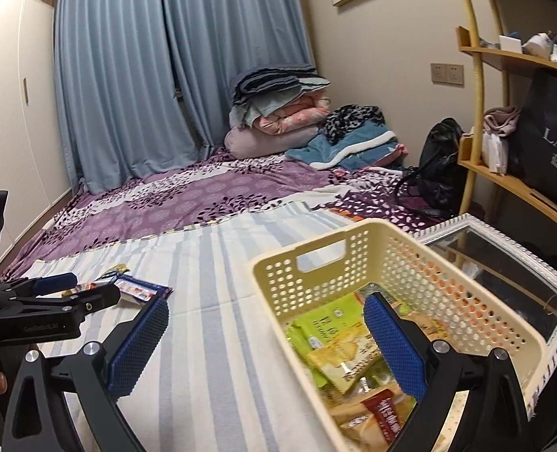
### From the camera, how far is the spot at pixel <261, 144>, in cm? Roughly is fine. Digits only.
135

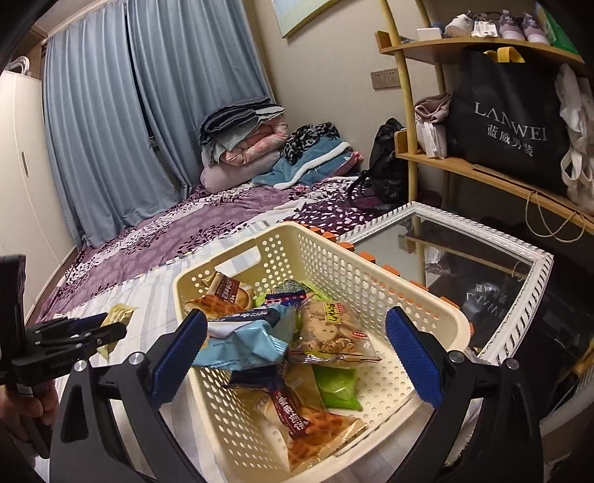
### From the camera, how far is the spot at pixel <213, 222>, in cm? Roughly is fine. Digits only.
101

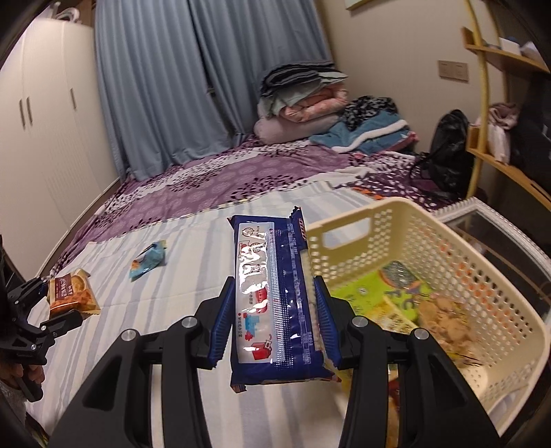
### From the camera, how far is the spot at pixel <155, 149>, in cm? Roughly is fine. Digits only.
133

